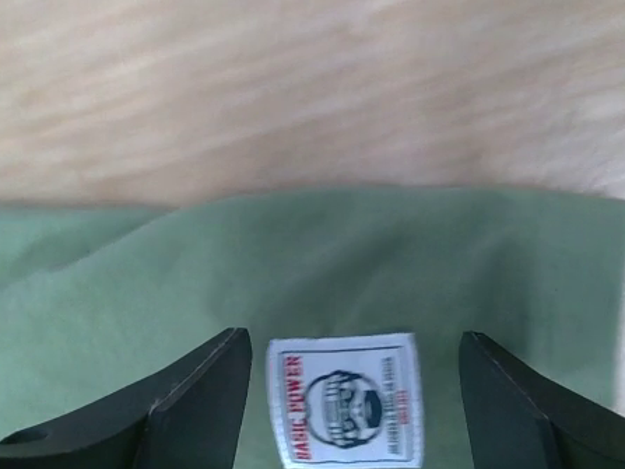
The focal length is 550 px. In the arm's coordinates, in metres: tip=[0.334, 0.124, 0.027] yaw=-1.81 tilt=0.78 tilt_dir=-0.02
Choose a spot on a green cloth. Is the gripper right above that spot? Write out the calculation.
Green cloth: pixel (46, 308)
Spot straight below the gripper: (353, 342)
Offset right in the picture ≈ -0.100 m
Offset up in the picture ≈ 0.004 m
Picture right, in the arm's axes = (cos(yaw), sin(yaw)) = (cos(-1.81), sin(-1.81)) = (-0.237, -0.972)
Picture up, in the arm's axes = (-sin(yaw), cos(yaw)) = (0.972, -0.237)
Move = offset right × picture right + offset up × picture up = -0.100 × (-0.237, -0.972) + 0.004 × (0.972, -0.237) = (0.028, 0.096) m
Goal = tip + move = (0.334, 0.124) + (0.028, 0.096) = (0.362, 0.220) m
Length of the move = √(0.028² + 0.096²) = 0.100 m
Lined up (within 0.02 m)? 0.100 ≥ 0.02, so no
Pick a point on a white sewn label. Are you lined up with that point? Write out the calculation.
White sewn label: pixel (346, 395)
Spot straight below the gripper: (353, 342)
Offset right in the picture ≈ -0.002 m
Offset up in the picture ≈ -0.015 m
Picture right, in the arm's axes = (cos(yaw), sin(yaw)) = (cos(-1.81), sin(-1.81)) = (-0.237, -0.972)
Picture up, in the arm's axes = (-sin(yaw), cos(yaw)) = (0.972, -0.237)
Move = offset right × picture right + offset up × picture up = -0.002 × (-0.237, -0.972) + (-0.015) × (0.972, -0.237) = (-0.014, 0.005) m
Goal = tip + move = (0.334, 0.124) + (-0.014, 0.005) = (0.320, 0.129) m
Length of the move = √((-0.014)² + 0.005²) = 0.015 m
Lined up (within 0.02 m)? 0.015 < 0.02, so yes
